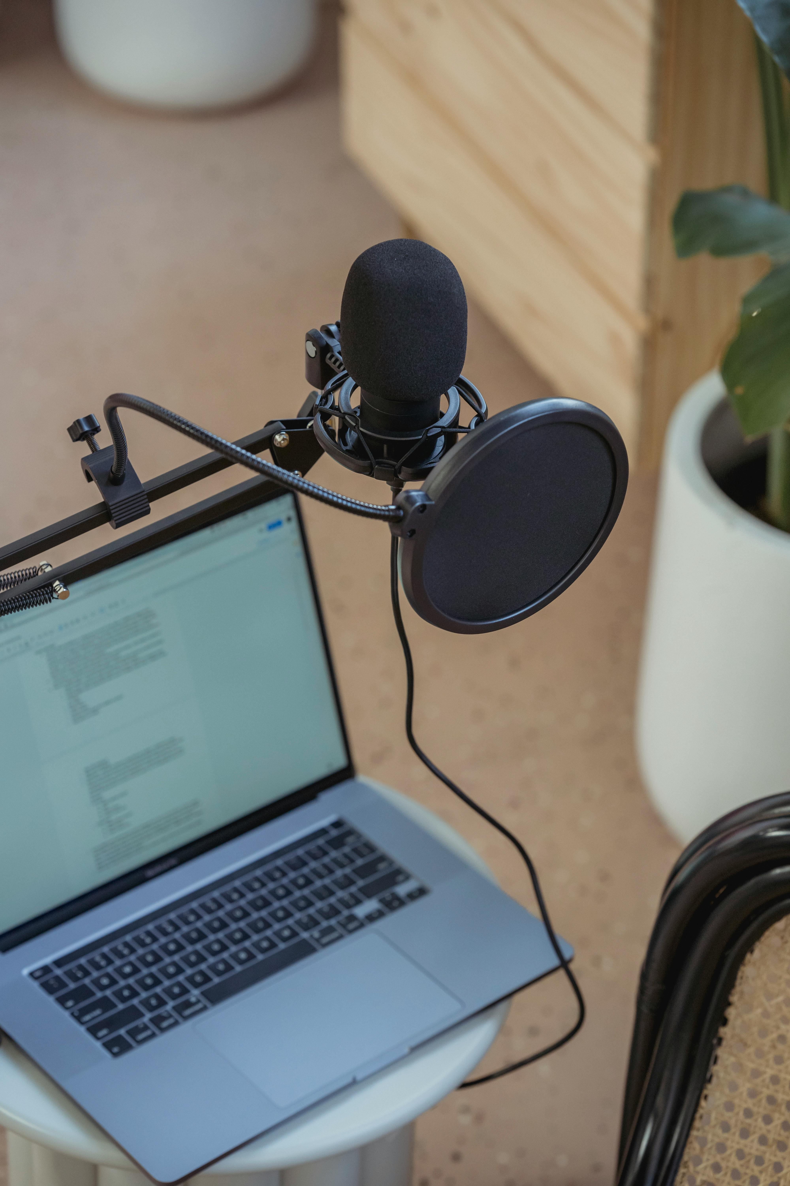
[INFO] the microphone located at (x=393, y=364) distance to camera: 1130 millimeters
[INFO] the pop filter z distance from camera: 1137 millimeters
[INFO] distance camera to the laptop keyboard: 1598 millimeters
